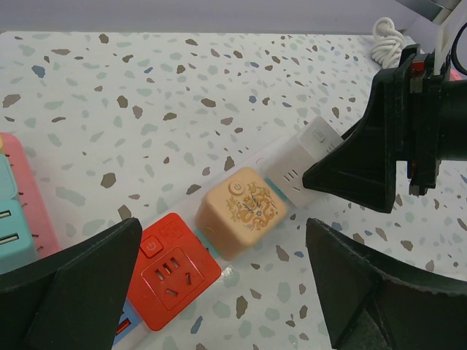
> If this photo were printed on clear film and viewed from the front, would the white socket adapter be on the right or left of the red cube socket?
right
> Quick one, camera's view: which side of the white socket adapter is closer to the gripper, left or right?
left
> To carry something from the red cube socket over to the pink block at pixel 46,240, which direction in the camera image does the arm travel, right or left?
left
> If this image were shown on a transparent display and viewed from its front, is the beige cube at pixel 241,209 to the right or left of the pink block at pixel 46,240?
right
